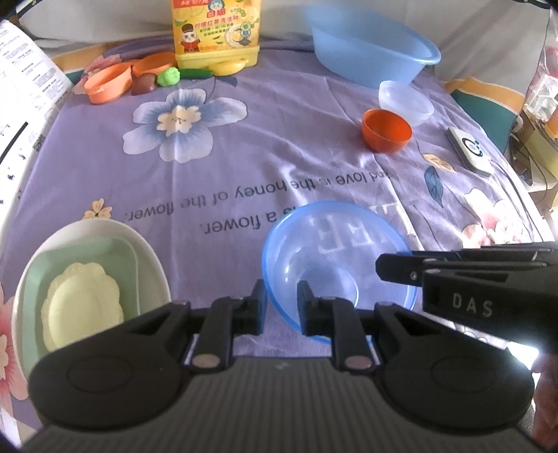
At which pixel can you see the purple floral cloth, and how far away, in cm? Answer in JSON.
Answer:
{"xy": [279, 146], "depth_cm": 28.8}

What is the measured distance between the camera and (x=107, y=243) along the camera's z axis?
19.0 centimetres

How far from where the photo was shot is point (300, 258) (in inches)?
7.03

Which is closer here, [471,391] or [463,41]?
[471,391]

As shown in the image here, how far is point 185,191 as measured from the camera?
24.4 cm

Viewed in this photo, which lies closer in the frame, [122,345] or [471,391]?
[471,391]

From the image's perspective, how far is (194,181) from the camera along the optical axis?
0.251 m

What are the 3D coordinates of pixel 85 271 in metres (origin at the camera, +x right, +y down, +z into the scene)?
(-0.171, 0.042, 0.176)

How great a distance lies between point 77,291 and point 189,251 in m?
0.114

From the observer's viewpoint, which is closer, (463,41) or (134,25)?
(134,25)

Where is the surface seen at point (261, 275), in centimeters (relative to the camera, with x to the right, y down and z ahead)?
(-1.6, 4.2, 20.5)

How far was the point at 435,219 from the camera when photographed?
24.9 centimetres

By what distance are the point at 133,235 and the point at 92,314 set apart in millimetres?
78

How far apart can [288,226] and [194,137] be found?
7.55 inches

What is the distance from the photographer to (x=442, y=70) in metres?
0.517

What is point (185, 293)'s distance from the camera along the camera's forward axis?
19.0 centimetres

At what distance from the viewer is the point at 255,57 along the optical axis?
0.399 meters

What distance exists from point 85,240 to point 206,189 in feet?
0.431
